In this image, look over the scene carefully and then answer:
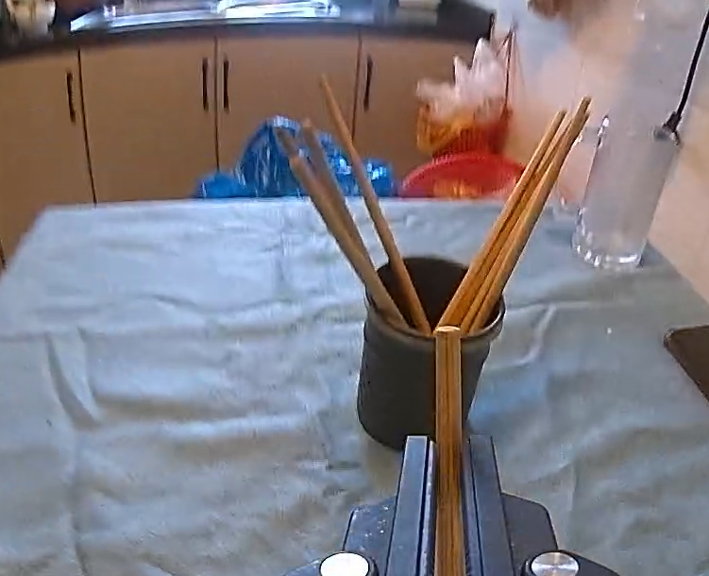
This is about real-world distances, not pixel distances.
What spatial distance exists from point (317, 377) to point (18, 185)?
4.823ft

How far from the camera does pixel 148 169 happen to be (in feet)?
4.982

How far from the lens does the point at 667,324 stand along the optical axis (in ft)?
1.639

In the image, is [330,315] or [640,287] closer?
[330,315]

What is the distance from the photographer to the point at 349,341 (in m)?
0.460

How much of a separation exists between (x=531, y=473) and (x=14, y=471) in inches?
13.60

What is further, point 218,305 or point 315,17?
point 315,17

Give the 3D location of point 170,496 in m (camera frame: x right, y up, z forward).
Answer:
(-0.115, -0.124, 0.325)

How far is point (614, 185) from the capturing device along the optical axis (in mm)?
546

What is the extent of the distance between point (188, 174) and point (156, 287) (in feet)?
3.685

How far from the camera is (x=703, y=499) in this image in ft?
1.081

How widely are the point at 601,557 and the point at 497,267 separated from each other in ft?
0.618

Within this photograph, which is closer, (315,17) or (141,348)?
(141,348)

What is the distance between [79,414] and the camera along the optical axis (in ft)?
1.223

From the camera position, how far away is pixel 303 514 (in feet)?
1.063

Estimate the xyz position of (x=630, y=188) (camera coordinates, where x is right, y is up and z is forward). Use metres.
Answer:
(0.278, 0.104, 0.539)

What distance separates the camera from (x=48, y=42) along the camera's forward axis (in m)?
1.286

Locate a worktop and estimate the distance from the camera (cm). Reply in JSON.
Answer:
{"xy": [125, 429], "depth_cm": 36.7}
